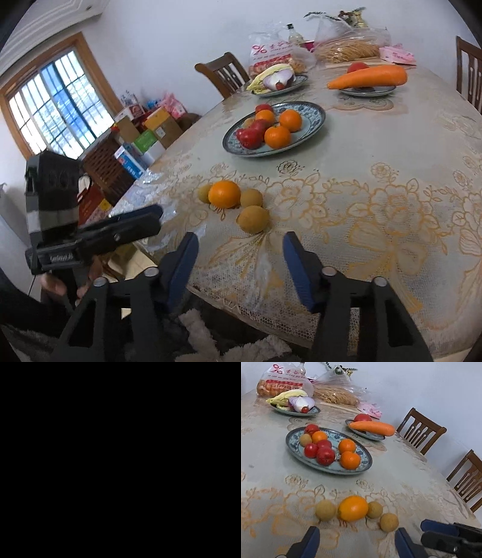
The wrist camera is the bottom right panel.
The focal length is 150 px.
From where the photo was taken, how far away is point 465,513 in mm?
356

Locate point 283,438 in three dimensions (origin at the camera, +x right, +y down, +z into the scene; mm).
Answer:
(-161, -52, 281)

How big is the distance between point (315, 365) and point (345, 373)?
454 millimetres

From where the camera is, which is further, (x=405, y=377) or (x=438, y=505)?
(x=405, y=377)

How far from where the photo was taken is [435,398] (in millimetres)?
1372

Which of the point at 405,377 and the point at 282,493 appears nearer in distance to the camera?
the point at 282,493

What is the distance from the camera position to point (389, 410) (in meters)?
1.58

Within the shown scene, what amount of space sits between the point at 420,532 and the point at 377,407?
0.82 meters

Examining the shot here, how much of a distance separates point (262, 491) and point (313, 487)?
0.237 feet

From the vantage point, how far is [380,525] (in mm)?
178

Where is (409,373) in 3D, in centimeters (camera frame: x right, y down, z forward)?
(50.5, -96.3, 136.2)

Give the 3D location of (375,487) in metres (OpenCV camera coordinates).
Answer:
(0.025, 0.049, 0.263)

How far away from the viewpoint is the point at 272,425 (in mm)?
316

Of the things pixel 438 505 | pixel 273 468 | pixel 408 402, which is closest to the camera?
pixel 273 468

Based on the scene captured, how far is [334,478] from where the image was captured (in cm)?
23.8

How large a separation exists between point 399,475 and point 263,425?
353 mm

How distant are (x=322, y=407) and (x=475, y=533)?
678 mm

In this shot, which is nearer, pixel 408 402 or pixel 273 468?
pixel 273 468

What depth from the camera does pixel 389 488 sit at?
0.918 ft

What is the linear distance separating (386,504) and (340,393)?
69.8cm

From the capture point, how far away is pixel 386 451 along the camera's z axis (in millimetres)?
450

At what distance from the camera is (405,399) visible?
1562mm

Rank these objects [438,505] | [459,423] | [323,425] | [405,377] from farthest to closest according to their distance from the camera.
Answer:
[405,377], [459,423], [323,425], [438,505]
